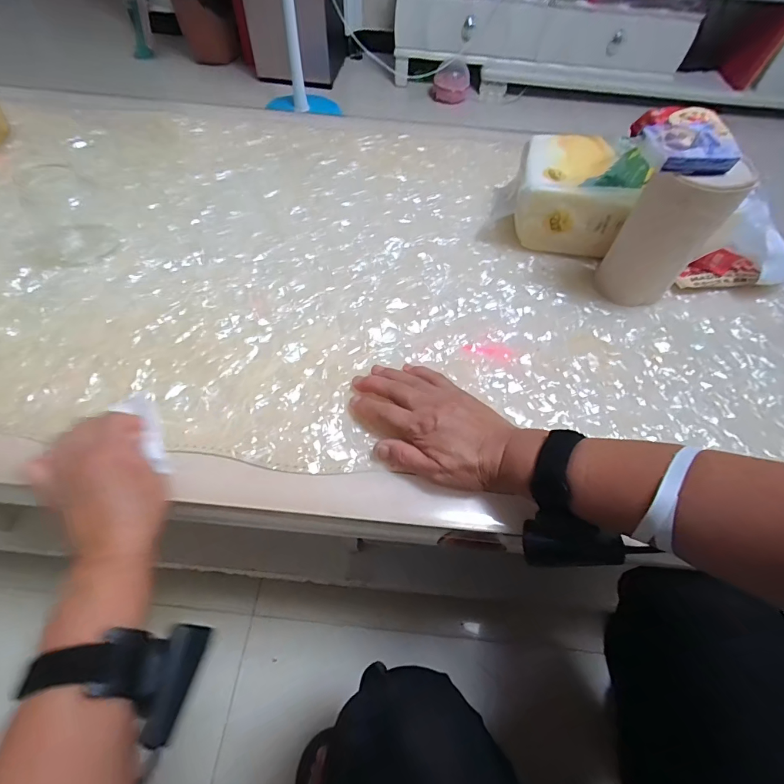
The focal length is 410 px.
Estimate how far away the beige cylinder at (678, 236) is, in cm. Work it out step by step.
Edge pixels: (742, 159), (617, 304)
True span: about 20.8 cm
Span in pixels = sqrt((742 - 617)^2 + (304 - 159)^2) = 191 px
Distance from the camera = focal length * true span / span in pixels = 410 * 20.8 / 191 = 44.6 cm
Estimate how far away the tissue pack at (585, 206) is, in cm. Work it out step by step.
Edge pixels: (516, 178), (648, 178)
True span: about 17.1 cm
Span in pixels = 648 - 516 = 132 px
Distance from the camera = focal length * true span / span in pixels = 410 * 17.1 / 132 = 53.1 cm
